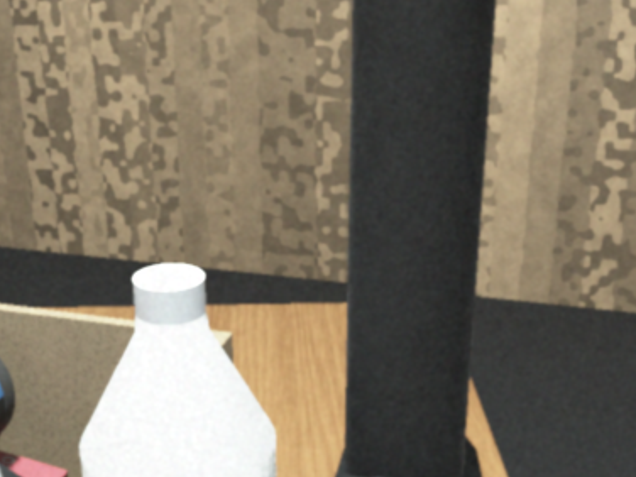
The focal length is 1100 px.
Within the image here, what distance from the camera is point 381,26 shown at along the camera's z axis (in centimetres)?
48.4

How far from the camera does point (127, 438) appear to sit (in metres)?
0.453

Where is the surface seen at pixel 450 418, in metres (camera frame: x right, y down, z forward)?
(0.067, 0.091, 0.549)

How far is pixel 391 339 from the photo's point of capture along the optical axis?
529mm

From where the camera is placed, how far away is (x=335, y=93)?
2.887 meters

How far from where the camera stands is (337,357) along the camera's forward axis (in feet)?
3.598

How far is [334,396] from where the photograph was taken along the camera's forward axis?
3.340 feet

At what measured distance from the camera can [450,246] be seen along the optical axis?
1.689ft

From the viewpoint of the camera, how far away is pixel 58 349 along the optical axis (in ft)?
2.561

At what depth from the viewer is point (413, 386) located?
0.536 meters
